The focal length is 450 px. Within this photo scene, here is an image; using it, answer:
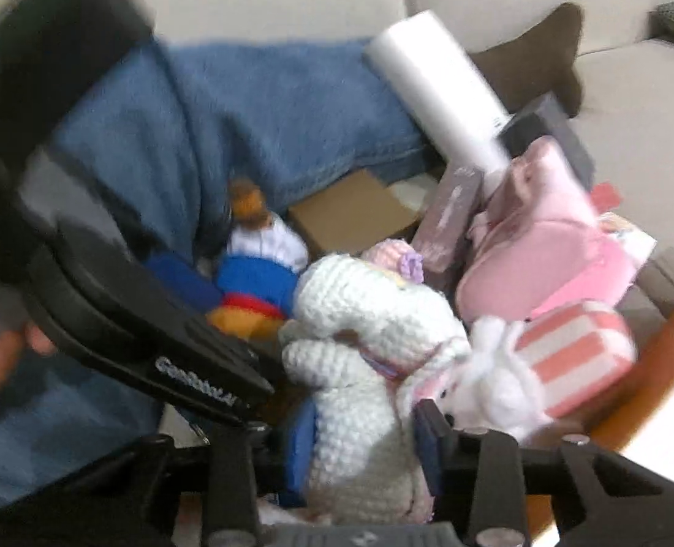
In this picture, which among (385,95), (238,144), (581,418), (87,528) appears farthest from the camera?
(385,95)

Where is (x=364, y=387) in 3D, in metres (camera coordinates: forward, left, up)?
(0.134, -0.008, -0.034)

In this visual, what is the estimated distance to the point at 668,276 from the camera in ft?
1.016

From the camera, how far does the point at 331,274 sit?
15.0 centimetres

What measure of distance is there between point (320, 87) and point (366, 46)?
0.060 metres

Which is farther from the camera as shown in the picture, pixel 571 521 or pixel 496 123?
pixel 496 123

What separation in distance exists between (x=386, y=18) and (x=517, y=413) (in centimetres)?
38.0

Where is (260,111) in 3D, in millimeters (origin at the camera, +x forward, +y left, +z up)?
(268, 48, 99)

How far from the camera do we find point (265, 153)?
265 millimetres

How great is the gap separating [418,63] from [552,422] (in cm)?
24.8

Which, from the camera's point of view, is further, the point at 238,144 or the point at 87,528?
the point at 238,144

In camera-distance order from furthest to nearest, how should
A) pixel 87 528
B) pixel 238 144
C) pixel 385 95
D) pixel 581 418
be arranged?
1. pixel 385 95
2. pixel 238 144
3. pixel 581 418
4. pixel 87 528

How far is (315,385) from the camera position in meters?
0.140

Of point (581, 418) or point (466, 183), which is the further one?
point (466, 183)

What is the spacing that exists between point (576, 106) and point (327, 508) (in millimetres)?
471

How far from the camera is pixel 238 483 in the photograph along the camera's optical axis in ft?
0.233

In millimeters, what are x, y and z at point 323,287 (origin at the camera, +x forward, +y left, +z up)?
(148, 4, -4)

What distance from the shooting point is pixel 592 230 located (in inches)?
7.92

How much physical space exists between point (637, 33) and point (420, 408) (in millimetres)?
807

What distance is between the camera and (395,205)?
0.964 feet

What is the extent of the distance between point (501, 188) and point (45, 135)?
0.757 feet

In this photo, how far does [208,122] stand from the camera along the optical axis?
0.806 feet

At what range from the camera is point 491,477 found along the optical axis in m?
0.071
